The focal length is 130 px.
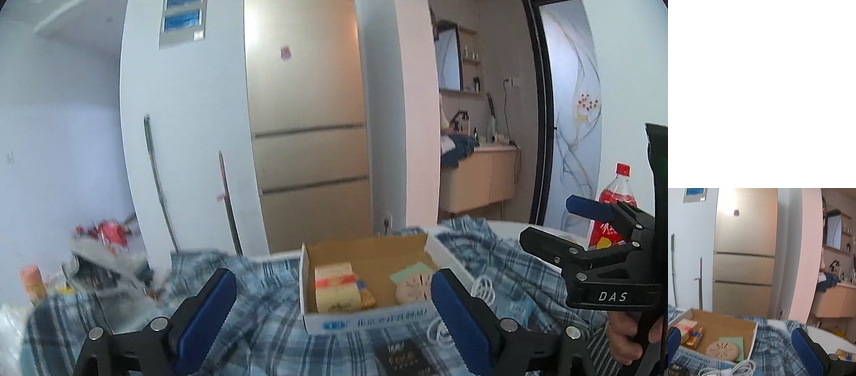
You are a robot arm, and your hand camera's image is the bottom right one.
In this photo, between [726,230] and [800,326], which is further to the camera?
[726,230]

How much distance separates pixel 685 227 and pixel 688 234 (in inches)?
4.34

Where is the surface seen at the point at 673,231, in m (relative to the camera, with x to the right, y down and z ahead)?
(-1.139, -0.708, 1.390)

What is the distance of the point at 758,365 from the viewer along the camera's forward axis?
0.276 metres

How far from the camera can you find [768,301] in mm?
1198

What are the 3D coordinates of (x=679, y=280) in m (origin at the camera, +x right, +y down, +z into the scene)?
(-1.121, -0.032, 1.550)

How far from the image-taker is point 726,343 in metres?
0.305

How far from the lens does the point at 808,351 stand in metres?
0.081

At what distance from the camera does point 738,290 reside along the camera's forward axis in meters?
1.141

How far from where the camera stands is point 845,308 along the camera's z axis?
1415 millimetres

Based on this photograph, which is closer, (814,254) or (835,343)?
(835,343)

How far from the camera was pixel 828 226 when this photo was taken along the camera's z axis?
177.7 cm

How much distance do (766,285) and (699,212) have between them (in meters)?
1.246

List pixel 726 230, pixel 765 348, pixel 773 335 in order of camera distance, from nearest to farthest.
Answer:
pixel 765 348 < pixel 773 335 < pixel 726 230

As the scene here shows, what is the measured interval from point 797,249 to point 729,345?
3.938 ft

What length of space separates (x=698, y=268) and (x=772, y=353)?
5.032 feet

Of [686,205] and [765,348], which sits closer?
[765,348]

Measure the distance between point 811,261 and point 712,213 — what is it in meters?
1.272

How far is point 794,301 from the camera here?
131.9 cm

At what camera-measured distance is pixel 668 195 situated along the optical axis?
123.6 cm

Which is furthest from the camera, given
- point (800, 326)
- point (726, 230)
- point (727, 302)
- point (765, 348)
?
point (727, 302)

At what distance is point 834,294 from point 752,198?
4.144 feet

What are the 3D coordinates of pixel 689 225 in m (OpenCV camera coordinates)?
(-0.895, -0.761, 1.407)
